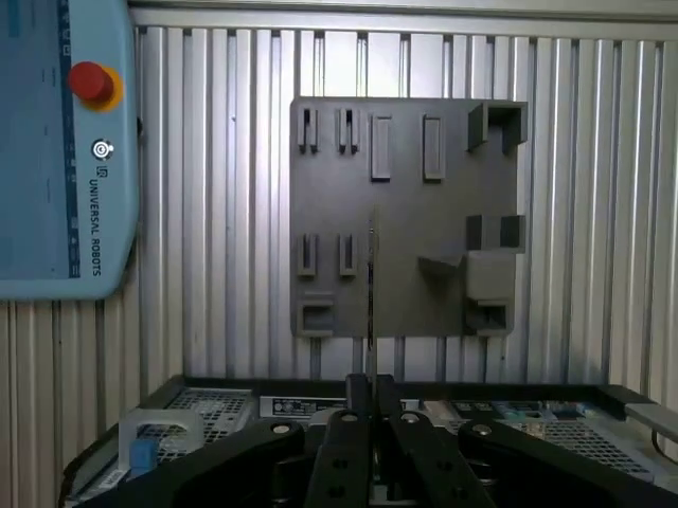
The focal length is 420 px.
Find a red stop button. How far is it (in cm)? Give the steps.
Pixel: (90, 82)
Edge pixels: (77, 96), (103, 70)
Size in the image = sqrt((103 - 77)^2 + (96 - 70)^2) = 37 px
True size: about 2.9 cm
Distance = focal length * true size / size in the image = 420 * 2.9 / 37 = 32.9 cm
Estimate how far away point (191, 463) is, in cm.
8.4
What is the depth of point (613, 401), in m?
0.352
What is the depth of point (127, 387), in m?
0.383
